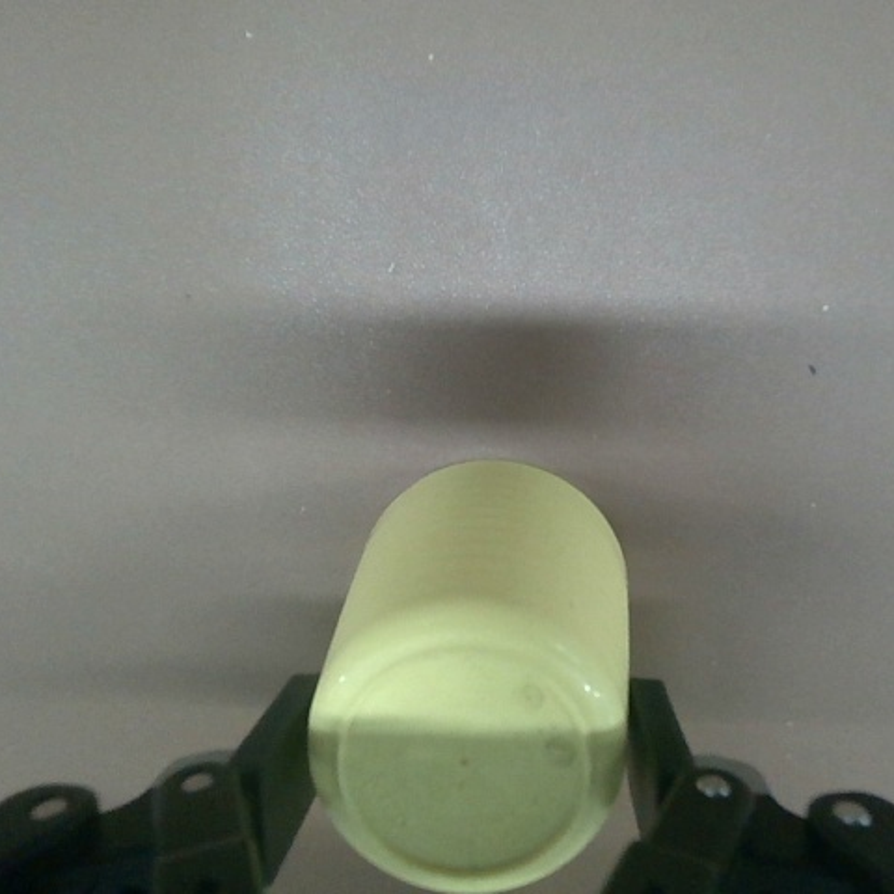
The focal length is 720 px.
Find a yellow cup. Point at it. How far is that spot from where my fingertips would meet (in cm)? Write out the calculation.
Where the fingertips would meet: at (482, 712), depth ~ 16.4 cm
Yellow cup: at (470, 708), depth ~ 12.7 cm
Forward = object depth - fingertip depth = 12.7 - 16.4 = -3.7 cm
Right of the fingertips ~ 0.0 cm
Down from the fingertips ~ -1.4 cm
Straight-line distance = sqrt(forward**2 + right**2 + down**2) = sqrt((-3.7)**2 + 0.0**2 + (-1.4)**2) = 4.0 cm
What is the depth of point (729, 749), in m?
0.212
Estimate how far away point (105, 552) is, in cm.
20.2
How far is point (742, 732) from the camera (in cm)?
21.1
